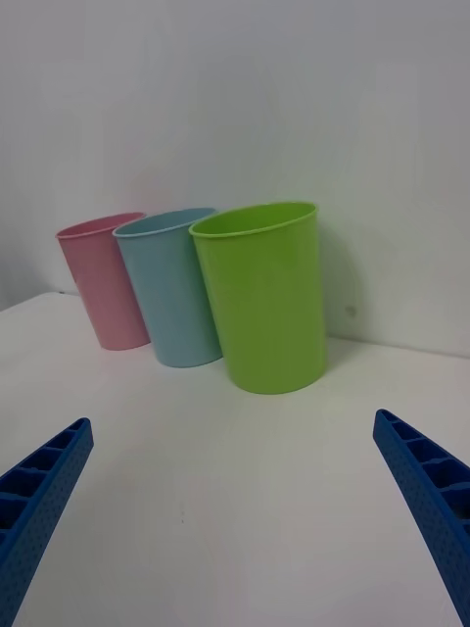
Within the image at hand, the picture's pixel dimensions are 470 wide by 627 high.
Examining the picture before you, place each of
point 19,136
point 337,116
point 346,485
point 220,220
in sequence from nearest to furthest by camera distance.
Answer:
point 346,485 → point 337,116 → point 220,220 → point 19,136

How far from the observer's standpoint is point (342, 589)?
0.287 m

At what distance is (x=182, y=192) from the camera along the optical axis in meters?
0.672

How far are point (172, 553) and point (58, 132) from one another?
82.5 cm

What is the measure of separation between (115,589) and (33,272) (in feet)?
3.364

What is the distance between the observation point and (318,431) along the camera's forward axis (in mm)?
439

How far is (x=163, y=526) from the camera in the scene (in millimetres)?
365

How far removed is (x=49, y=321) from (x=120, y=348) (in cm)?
31.4

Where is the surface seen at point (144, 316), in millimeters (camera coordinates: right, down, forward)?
(-137, 1, 612)

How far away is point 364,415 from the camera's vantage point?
445 millimetres

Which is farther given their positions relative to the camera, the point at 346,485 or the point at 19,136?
the point at 19,136

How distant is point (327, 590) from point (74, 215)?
86.4cm

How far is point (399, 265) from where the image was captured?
1.668ft

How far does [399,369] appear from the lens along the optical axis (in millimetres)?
512

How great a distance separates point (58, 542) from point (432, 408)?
0.419 meters

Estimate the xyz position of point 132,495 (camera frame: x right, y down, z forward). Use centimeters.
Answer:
(-10.4, 19.0, 40.6)

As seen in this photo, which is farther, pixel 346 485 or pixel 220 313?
pixel 220 313

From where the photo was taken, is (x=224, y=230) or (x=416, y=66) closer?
(x=416, y=66)

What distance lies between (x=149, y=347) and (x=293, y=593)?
0.487m

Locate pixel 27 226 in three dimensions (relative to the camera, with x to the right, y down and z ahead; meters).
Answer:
(-0.563, -0.249, 1.060)

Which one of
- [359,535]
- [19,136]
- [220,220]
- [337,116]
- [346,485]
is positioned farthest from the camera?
[19,136]

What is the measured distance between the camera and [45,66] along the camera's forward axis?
0.740 m

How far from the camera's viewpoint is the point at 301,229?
43.4 centimetres
